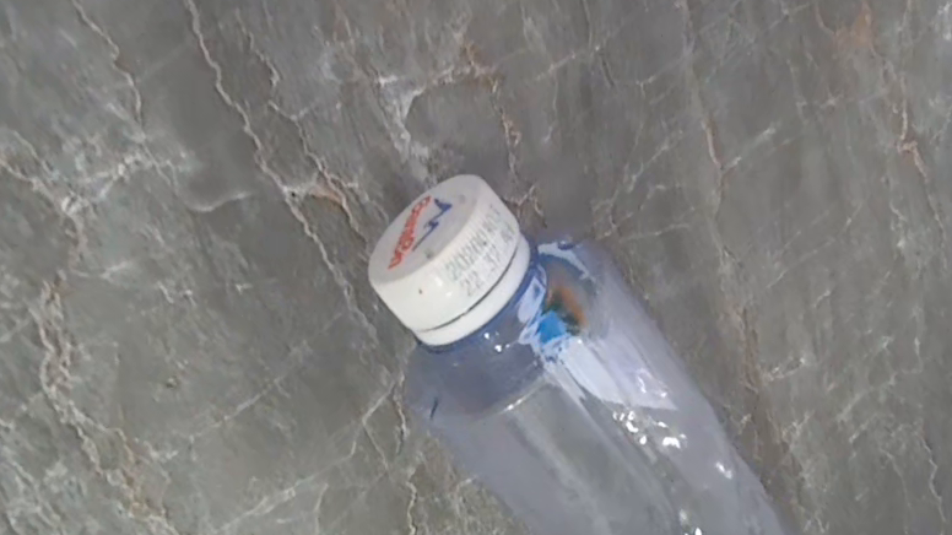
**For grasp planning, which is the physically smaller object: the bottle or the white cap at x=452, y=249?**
The white cap.

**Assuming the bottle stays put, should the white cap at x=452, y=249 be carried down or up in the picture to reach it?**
Down.

